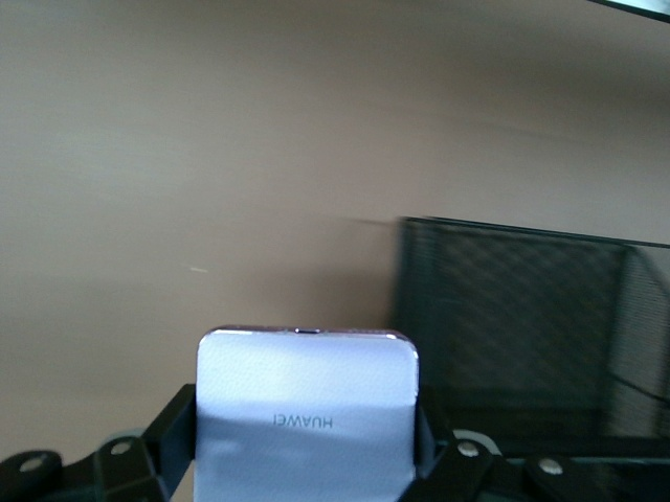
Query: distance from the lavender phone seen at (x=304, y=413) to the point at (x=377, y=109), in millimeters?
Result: About 289 mm.
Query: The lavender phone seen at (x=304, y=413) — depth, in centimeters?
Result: Somewhere near 13.2 cm.
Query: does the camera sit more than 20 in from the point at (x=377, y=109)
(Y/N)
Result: N
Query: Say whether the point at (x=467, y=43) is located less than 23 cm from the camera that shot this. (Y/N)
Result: N
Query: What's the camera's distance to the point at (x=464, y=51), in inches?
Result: Close to 14.3 in.
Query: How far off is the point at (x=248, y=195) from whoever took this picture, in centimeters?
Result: Roughly 34.3 cm.
